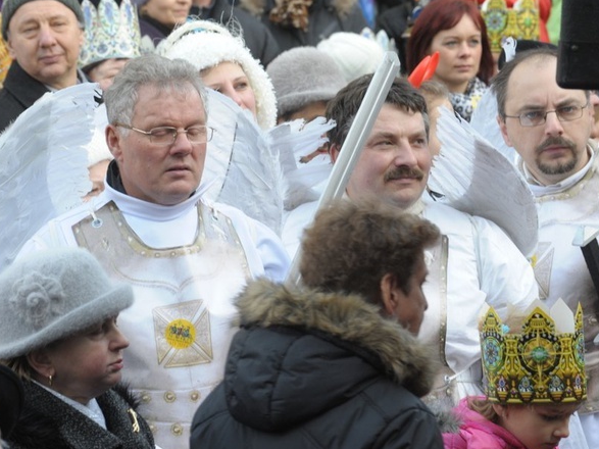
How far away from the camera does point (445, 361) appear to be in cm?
988

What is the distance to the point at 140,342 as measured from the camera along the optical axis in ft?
29.9

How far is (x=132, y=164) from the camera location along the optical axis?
942cm

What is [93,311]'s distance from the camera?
26.2 feet

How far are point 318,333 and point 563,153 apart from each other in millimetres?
4932

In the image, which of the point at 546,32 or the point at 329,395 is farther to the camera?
the point at 546,32

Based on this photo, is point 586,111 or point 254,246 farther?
point 586,111

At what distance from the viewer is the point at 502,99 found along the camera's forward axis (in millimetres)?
11887

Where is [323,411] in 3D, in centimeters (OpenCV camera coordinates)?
(6, 45, 661)

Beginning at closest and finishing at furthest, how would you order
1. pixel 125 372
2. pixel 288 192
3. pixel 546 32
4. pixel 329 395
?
pixel 329 395 → pixel 125 372 → pixel 288 192 → pixel 546 32

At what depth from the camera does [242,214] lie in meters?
9.80

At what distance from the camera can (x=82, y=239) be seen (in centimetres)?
935

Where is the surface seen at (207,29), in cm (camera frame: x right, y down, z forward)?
(-44, -93, 1306)

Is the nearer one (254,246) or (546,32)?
(254,246)

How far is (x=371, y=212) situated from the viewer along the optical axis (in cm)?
700

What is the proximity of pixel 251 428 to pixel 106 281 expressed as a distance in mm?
1522

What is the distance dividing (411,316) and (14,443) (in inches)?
54.9

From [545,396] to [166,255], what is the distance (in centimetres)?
144

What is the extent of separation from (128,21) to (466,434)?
560 cm

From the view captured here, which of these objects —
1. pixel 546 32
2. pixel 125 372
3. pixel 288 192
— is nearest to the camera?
pixel 125 372

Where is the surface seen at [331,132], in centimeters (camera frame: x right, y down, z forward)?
(12, -36, 1059)

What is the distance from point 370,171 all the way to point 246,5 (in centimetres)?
682

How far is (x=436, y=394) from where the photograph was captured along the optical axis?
982 cm
